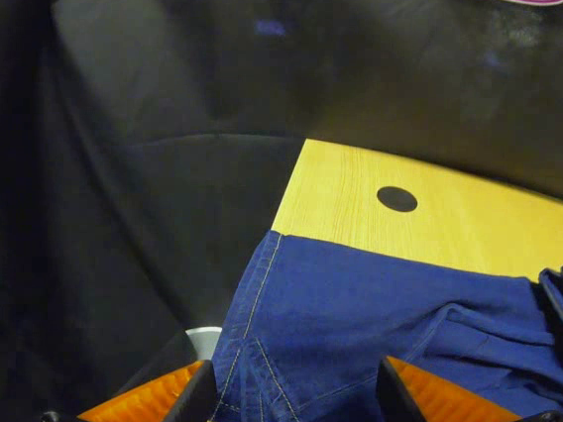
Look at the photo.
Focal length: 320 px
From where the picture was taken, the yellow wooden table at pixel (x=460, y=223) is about 13.1 in away.
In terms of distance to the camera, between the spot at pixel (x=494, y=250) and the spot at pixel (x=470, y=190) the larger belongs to the spot at pixel (x=470, y=190).
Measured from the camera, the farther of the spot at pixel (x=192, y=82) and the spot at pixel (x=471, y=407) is the spot at pixel (x=192, y=82).
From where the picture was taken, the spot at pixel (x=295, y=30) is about 13.7 in away.
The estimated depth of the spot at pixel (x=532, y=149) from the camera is 14.3 in.
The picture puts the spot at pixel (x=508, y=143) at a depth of 14.7 in.
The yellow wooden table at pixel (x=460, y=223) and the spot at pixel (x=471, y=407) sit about 11.8 in from each other.
